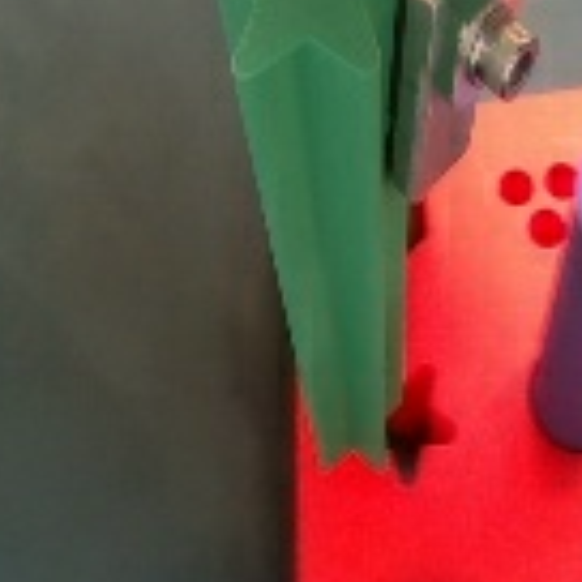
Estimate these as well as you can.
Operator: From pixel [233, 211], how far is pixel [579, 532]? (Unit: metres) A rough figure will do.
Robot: 0.18 metres.
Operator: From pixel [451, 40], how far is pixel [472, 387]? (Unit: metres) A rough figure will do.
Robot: 0.17 metres.
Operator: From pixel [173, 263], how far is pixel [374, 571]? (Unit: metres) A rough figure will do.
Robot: 0.13 metres.
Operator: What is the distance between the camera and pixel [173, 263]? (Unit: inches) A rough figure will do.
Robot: 12 inches.
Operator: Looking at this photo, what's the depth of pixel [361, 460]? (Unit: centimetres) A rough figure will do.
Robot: 26 centimetres.
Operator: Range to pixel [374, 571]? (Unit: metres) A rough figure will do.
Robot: 0.24 metres.
